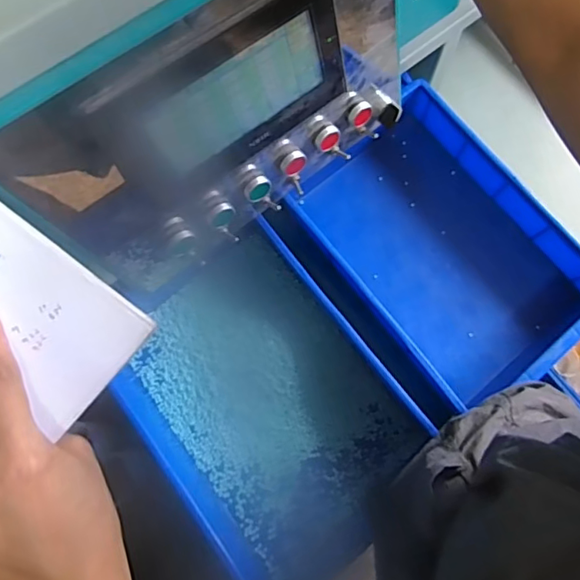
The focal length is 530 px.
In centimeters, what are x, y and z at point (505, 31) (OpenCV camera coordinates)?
(14.2, -16.9, 31.2)

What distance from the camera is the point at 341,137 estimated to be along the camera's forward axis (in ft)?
1.81

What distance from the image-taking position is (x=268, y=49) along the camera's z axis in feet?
1.27

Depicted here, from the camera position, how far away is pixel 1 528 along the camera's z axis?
0.921 feet

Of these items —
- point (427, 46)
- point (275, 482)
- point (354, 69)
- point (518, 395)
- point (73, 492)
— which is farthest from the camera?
point (275, 482)

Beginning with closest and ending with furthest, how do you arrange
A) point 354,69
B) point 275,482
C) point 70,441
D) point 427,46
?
point 70,441 < point 354,69 < point 427,46 < point 275,482

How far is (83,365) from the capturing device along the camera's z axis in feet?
1.04

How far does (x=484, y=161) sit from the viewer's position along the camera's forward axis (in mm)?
706

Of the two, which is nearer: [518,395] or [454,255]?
[518,395]

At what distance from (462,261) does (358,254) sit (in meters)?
0.15

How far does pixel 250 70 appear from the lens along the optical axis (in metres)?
0.39

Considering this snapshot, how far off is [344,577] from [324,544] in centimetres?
4.5

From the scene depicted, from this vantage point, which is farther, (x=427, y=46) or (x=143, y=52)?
(x=427, y=46)

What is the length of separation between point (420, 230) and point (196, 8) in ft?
1.70

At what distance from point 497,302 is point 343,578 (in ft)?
1.33

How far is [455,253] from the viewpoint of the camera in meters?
0.77

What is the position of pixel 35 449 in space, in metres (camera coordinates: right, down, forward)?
(-0.118, 0.071, 0.285)

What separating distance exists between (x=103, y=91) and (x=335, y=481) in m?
0.57

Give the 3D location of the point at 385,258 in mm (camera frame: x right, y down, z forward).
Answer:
(142, -52, 774)

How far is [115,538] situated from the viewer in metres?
0.32

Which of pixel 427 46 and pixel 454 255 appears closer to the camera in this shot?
pixel 427 46

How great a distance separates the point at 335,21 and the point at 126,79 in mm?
179

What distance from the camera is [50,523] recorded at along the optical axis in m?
0.29
